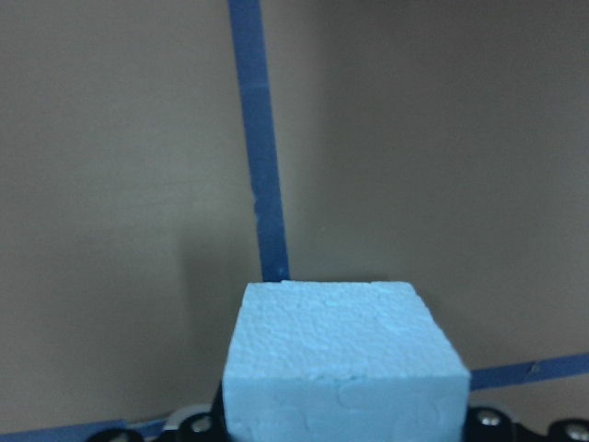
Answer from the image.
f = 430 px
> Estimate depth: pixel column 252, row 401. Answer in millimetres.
approximately 103 millimetres
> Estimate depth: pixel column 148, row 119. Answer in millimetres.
approximately 139 millimetres
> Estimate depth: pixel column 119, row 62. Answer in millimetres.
approximately 133 millimetres
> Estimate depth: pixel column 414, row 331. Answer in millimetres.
approximately 124 millimetres
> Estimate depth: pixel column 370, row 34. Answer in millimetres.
approximately 138 millimetres
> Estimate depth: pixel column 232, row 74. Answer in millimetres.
approximately 138 millimetres
